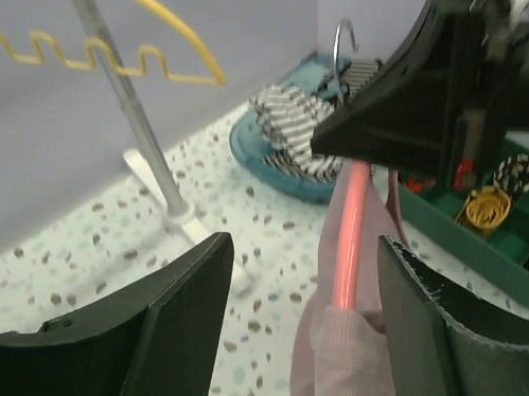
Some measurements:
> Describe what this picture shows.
Black grippers are around a greyish-mauve cloth and a pinkish-red bar above a white patterned surface, with a yellow rack on a grey pole, a blue basket of fabric and a green container nearby.
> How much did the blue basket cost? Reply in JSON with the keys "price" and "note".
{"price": null, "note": "The photo can't tell what the basket cost."}
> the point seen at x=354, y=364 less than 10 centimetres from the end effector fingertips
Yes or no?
Yes.
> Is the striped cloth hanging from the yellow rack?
No, it's in the blue basket.
